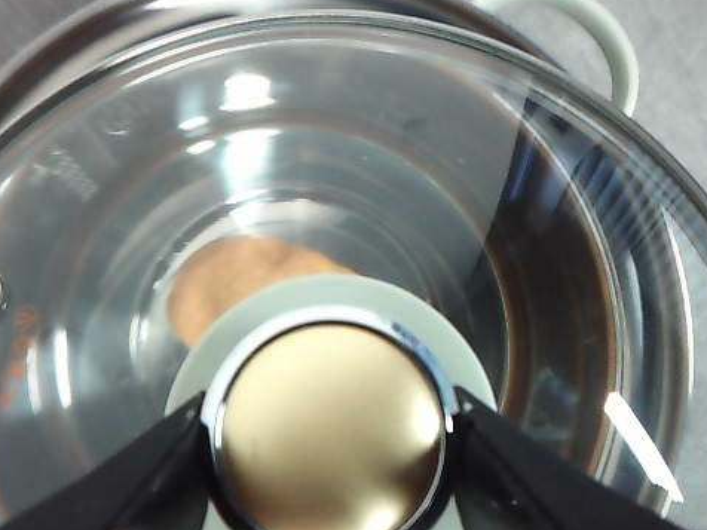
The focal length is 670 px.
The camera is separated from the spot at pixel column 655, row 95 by 38.6 centimetres.
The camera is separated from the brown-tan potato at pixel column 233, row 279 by 19.3 centimetres.
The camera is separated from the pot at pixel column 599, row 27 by 26.0 centimetres.
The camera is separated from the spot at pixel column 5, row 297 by 17.3 centimetres.
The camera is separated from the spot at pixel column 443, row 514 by 11.2 centimetres.
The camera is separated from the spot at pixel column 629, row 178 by 17.9 centimetres.
